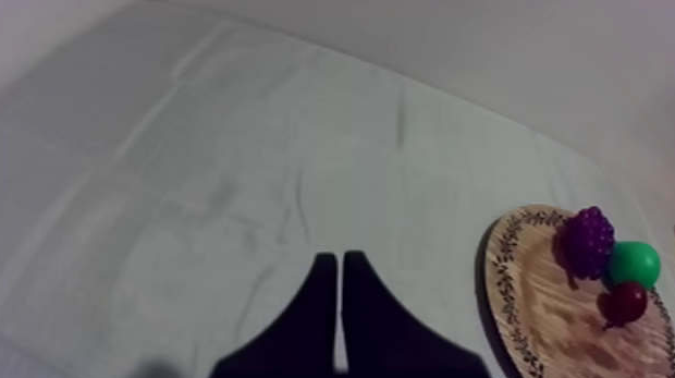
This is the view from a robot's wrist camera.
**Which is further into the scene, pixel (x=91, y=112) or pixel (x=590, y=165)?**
pixel (x=590, y=165)

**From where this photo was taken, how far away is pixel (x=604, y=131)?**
0.644 metres

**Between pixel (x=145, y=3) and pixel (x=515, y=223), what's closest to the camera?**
pixel (x=515, y=223)

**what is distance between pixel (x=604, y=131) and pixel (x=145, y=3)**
0.846 metres

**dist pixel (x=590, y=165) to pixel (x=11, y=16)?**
0.922 metres

